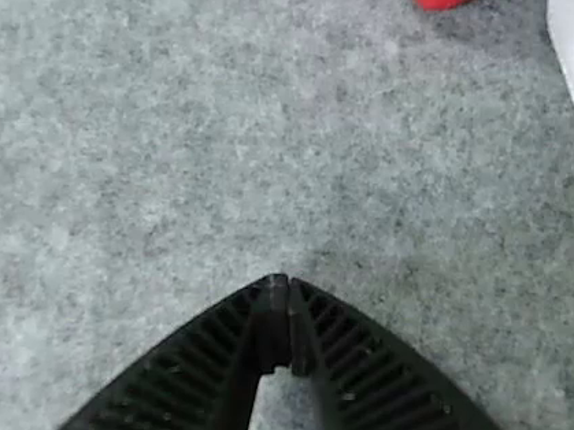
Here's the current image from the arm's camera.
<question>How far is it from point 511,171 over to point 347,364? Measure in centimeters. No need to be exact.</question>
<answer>7cm.</answer>
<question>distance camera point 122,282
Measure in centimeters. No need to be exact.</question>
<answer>16cm.</answer>
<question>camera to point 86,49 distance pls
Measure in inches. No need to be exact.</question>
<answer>6in.</answer>
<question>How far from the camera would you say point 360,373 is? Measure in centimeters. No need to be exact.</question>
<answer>10cm.</answer>
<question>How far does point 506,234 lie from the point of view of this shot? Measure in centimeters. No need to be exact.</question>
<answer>14cm.</answer>
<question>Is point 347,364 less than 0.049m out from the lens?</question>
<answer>No.</answer>
